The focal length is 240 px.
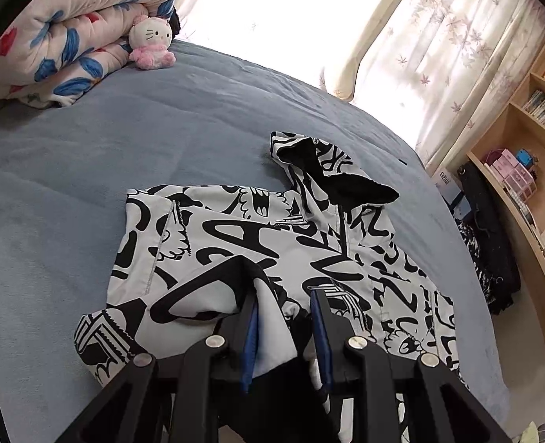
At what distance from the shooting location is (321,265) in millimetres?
341

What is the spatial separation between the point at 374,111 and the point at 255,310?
138.3 centimetres

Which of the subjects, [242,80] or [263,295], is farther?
[242,80]

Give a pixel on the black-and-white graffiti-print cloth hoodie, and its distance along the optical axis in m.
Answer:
[283, 245], 0.343 m

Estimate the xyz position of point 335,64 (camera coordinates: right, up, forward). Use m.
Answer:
(0.303, 0.792, 0.992)

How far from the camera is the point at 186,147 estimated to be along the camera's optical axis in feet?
1.420

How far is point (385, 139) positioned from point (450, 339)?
89.6 centimetres

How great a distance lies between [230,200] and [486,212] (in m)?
1.235

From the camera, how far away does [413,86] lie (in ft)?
3.400

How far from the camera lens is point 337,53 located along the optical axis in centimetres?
94.6

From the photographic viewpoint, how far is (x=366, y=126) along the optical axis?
0.974 m

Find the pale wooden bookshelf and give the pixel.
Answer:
(538, 205)

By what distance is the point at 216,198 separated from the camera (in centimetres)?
36.4

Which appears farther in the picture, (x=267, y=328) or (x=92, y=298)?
(x=92, y=298)

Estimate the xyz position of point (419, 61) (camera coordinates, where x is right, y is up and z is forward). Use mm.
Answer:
(782, 889, 914)

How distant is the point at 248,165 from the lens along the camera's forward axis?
0.467 meters

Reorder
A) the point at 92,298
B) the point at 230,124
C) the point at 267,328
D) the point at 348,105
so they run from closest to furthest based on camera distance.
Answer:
the point at 267,328 → the point at 92,298 → the point at 230,124 → the point at 348,105

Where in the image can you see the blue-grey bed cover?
[68,205]

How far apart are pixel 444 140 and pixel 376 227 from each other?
1.149 metres

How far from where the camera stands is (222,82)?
690mm
